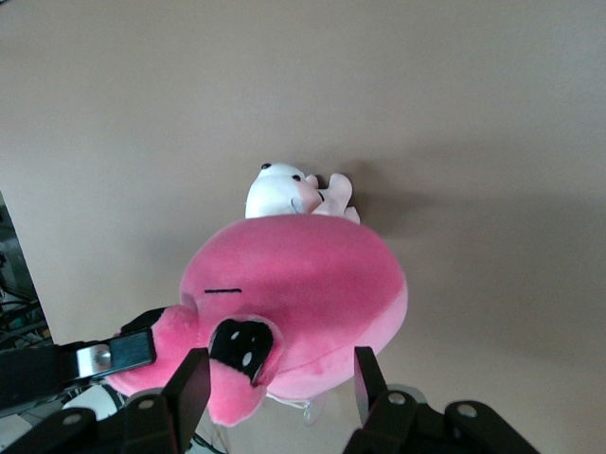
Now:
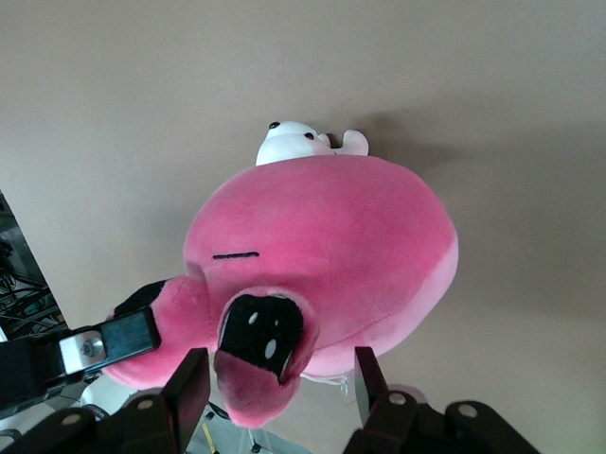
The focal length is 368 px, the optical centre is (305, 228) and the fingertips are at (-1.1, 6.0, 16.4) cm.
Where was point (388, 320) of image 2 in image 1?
[342, 351]
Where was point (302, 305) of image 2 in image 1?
[273, 328]
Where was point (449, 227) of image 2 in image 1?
[398, 277]
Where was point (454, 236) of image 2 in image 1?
[402, 285]
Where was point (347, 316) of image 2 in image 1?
[307, 344]
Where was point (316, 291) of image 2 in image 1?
[284, 322]
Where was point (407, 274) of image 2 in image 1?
[359, 314]
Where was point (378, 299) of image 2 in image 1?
[333, 332]
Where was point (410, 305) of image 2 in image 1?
[360, 340]
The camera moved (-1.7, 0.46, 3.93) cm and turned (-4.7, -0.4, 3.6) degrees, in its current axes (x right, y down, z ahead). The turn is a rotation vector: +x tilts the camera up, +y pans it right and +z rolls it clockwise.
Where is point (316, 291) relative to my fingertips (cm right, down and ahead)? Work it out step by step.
Same point in image 1: (284, 322)
Lens distortion: small
Corrected for the turn = (284, 322) rotated by (4.7, 0.4, -3.6) degrees = (292, 291)
Parallax in x = 292 - 316 = -24 px
Pixels from centre = 292 - 305 = -13 px
Depth = (focal length * move right - pixels from centre * move ahead) / parallax = (368 * (-1.7) - (-13) * 3.93) / (-24) = (-625.6 - (-51.09)) / (-24) = -574.51 / (-24) = 23.9 cm
Right of the camera = (x - centre x) * depth / focal length = (316 - 305) * 23.9 / 368 = 0.7 cm
Down from the camera = (y - centre y) * depth / focal length = (291 - 228) * 23.9 / 368 = 4.1 cm
Offset = (right, down, depth) - fingertips = (0.7, 4.1, 23.9) - (-1.1, 6.0, 16.4) = (1.8, -1.9, 7.5) cm
Would the fingertips close on that exact spot? no
